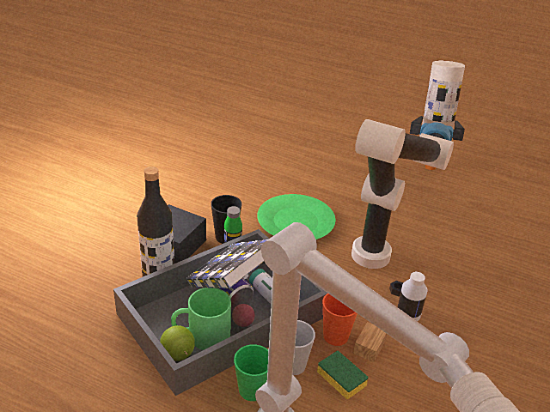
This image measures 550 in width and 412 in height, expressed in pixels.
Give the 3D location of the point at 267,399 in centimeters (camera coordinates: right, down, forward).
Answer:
(-1.3, 33.3, 110.5)

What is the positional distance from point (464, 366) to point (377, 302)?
17.1 cm

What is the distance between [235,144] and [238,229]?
0.541 meters

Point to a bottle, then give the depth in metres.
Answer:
(443,93), 1.808 metres

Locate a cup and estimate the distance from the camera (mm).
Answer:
[251, 365], 1257 mm

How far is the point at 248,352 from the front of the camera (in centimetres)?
123.9

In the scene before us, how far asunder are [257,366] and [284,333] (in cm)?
27.5

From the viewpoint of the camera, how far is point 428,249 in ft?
5.381

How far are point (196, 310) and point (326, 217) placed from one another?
0.499 meters

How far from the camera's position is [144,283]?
1.387 meters

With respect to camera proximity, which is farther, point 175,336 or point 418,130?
point 418,130

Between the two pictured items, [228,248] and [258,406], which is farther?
[228,248]

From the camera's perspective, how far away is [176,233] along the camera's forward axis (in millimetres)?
1521

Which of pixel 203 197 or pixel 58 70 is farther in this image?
pixel 58 70

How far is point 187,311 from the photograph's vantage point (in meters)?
1.302

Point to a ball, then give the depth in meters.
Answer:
[243, 315], 1.357 meters

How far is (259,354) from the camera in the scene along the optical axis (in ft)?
4.075

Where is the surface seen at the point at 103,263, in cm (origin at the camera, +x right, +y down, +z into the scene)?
(-41.1, 13.9, 152.6)

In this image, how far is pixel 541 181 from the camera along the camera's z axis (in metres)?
1.923

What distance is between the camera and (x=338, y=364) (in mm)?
1288
